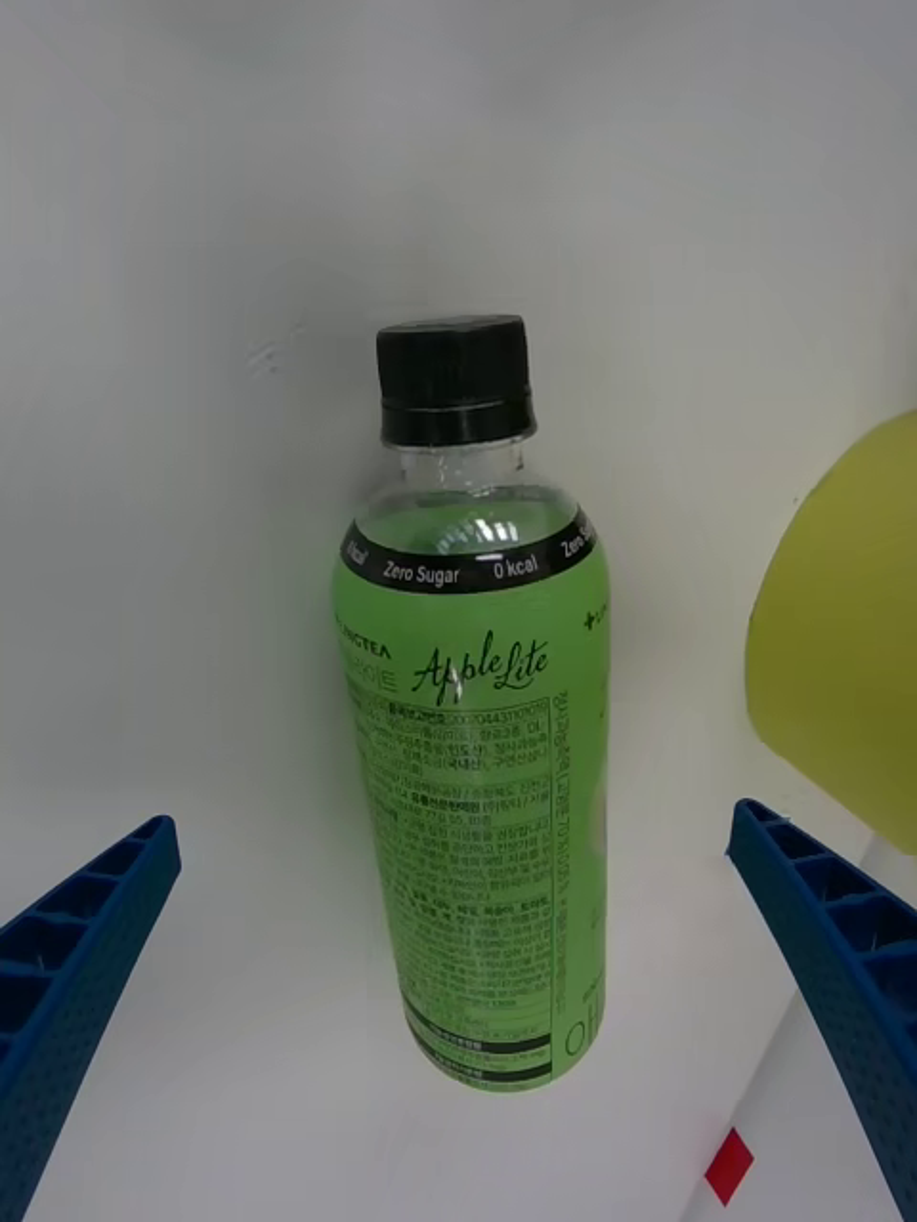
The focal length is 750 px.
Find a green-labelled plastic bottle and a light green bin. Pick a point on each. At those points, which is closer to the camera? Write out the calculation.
Green-labelled plastic bottle: at (478, 764), depth ≈ 15.7 cm
Light green bin: at (851, 631), depth ≈ 24.0 cm
Depths: 15.7 < 24.0
Closer to the camera: green-labelled plastic bottle
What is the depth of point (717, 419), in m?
0.233
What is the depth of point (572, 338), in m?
0.199
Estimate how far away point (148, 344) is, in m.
0.154
